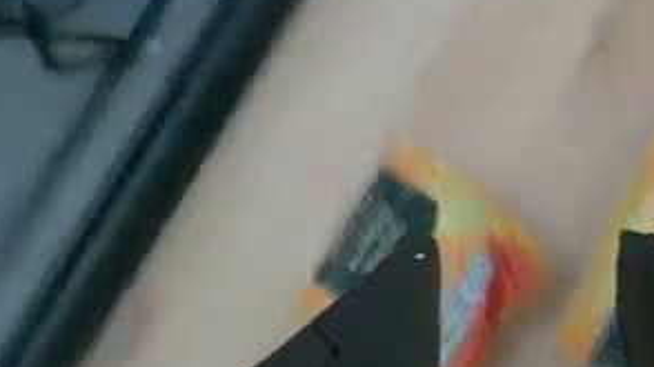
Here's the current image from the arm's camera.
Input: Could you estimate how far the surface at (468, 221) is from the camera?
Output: 8.1 inches
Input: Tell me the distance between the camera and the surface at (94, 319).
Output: 10.9 inches
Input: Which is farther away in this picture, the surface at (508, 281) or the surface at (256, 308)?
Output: the surface at (256, 308)
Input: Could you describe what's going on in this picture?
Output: A blurry close-up looks down at a pale, wood-toned surface with dark gripper fingers at the bottom and right. An orange, red and dark-colored packet lies near the fingers, with another yellowish item at the right edge. A thick black bar crosses the left side, with a grayish area beyond it.
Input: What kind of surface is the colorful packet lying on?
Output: A pale, wood-toned surface
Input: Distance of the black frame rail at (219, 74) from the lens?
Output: 10.7 inches
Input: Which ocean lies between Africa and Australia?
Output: The Indian Ocean lies between Africa and Australia.
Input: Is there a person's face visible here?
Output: No, there isn't.
